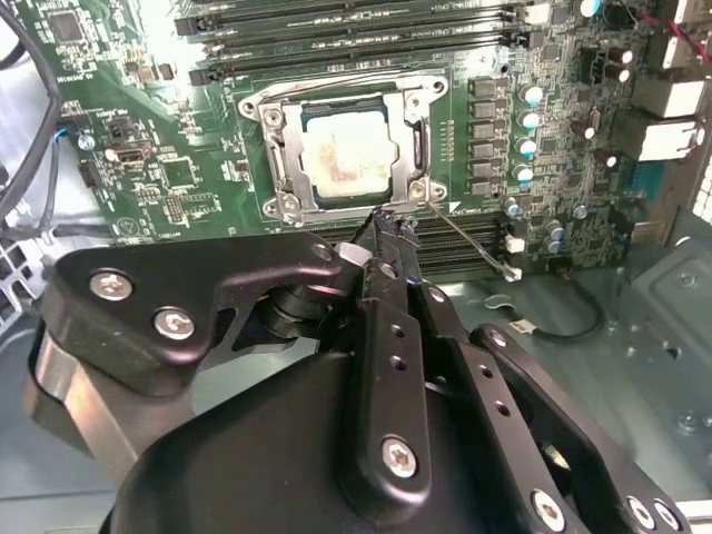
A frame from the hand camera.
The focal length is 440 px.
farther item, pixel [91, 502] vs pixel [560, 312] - Pixel [560, 312]
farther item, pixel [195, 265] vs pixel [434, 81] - Pixel [434, 81]
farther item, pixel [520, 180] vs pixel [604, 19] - Pixel [520, 180]
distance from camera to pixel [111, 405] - 6.4 cm
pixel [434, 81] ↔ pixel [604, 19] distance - 7.9 cm
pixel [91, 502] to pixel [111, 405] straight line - 14.9 cm
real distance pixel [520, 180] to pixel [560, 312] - 7.8 cm
